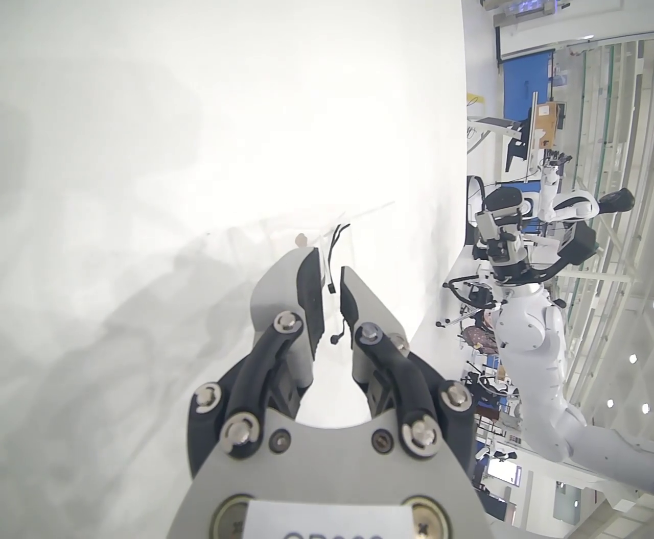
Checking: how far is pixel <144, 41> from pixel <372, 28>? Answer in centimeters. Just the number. 21.5
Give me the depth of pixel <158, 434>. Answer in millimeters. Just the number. 116
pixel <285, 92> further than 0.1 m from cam yes
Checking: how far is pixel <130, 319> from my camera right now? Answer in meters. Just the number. 0.103
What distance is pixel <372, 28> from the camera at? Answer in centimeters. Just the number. 21.7
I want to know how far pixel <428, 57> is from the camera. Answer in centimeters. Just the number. 33.0
